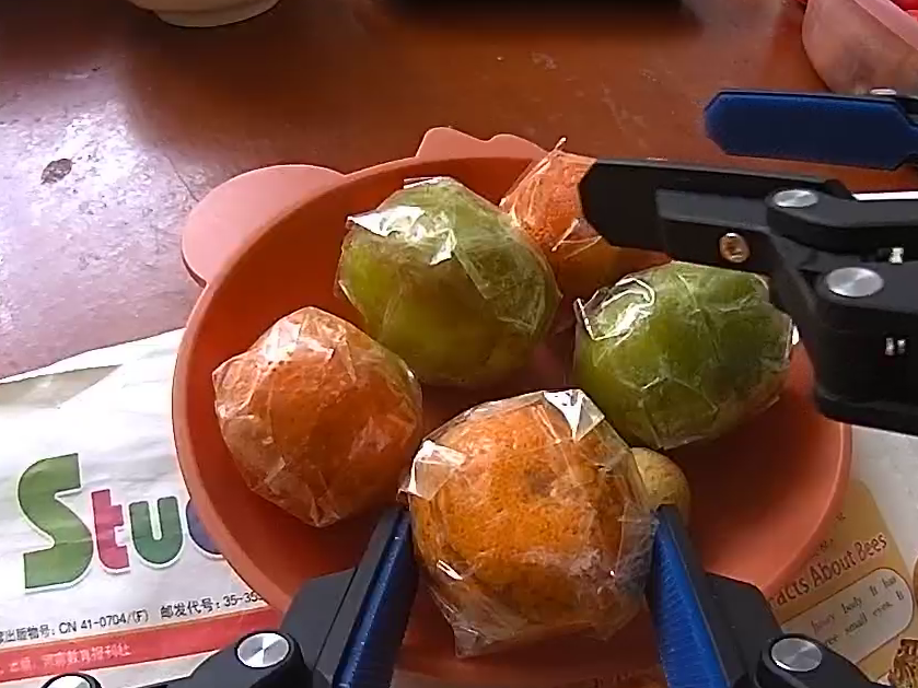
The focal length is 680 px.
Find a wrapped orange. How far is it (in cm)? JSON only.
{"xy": [523, 515], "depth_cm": 10.1}
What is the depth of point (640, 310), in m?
0.145
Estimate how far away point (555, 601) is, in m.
0.099
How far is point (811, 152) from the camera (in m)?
0.152
